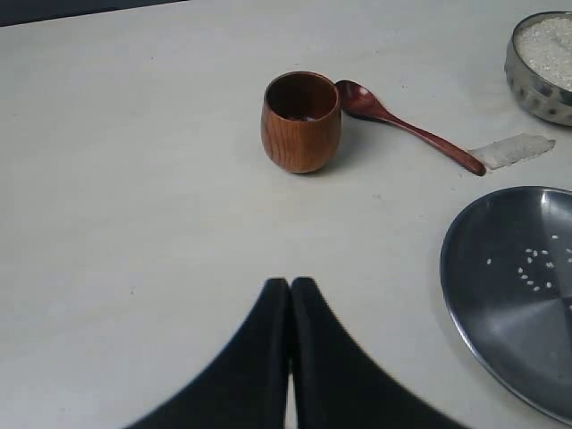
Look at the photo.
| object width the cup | 7.0 cm. |
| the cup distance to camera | 36.4 cm. |
